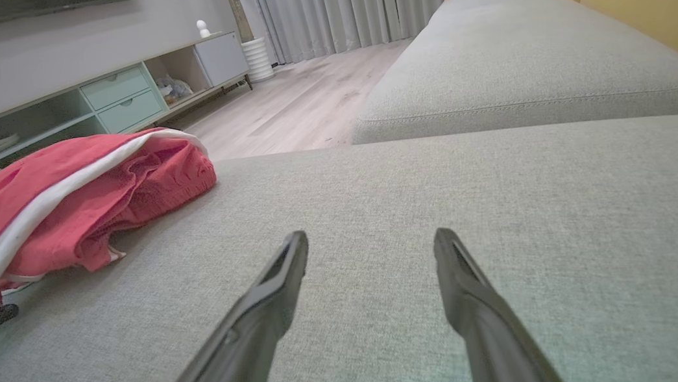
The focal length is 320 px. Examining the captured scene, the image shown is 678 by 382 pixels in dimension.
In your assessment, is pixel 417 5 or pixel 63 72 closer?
pixel 63 72

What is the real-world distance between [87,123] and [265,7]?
242.5 centimetres

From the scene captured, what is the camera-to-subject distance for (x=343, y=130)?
5.004 ft

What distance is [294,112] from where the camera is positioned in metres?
2.014

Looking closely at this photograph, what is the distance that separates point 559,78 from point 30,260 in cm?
63.0

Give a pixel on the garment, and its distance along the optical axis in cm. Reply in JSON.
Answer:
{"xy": [48, 214], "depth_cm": 25.9}

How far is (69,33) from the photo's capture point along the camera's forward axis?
81.65 inches

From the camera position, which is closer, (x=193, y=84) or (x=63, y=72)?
(x=63, y=72)

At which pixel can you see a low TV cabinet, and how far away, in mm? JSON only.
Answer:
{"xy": [80, 98], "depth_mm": 1821}

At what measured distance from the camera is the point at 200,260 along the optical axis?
0.793 ft

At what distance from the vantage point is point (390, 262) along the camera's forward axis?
0.180 m

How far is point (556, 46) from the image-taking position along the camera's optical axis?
21.08 inches

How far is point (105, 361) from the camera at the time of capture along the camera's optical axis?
0.187 metres

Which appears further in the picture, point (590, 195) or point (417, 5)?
point (417, 5)

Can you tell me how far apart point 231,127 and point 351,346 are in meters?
2.124

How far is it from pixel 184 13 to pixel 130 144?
3.082 m

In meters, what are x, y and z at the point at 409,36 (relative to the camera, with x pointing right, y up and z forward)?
(0.726, 1.570, 3.319)

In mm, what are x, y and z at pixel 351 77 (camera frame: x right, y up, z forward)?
(95, 828, 2413)

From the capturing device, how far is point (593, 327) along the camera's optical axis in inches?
4.58
